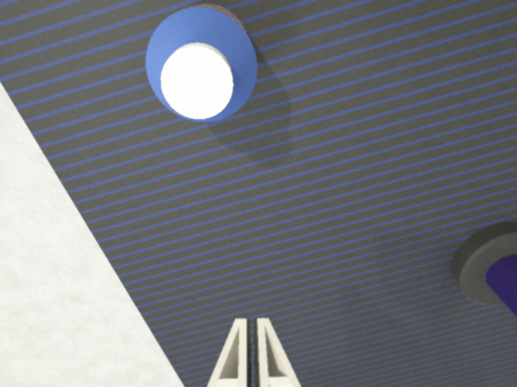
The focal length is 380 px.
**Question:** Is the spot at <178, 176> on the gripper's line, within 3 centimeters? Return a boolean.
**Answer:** false

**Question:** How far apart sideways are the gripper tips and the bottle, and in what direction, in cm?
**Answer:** Estimate: 1.9 centimeters to the left.

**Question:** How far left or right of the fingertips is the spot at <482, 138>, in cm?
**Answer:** Around 19.7 centimeters to the right.

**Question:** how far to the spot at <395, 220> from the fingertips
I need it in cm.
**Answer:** Looks like 28.6 centimeters.

